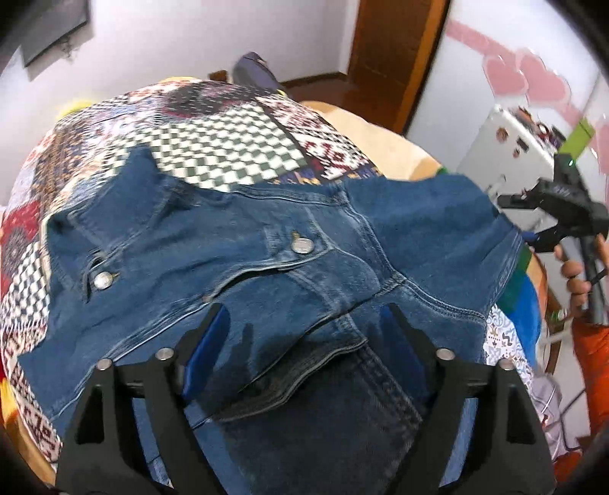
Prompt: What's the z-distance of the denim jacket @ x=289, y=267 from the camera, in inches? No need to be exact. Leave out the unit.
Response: 8

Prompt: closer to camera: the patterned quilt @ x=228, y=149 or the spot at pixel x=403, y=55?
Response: patterned quilt @ x=228, y=149

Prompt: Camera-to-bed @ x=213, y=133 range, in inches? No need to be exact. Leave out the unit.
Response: 12

